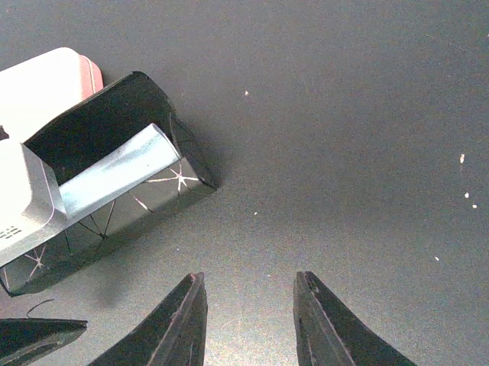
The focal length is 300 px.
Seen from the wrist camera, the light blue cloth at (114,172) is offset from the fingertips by 9.0cm to the left.
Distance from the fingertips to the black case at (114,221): 12.2cm.
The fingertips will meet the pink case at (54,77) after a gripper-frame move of 14.1cm to the left, 4.8cm up and 15.3cm forward.
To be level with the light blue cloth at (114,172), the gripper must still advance 11.2cm.
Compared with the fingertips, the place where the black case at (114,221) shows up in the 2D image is higher.
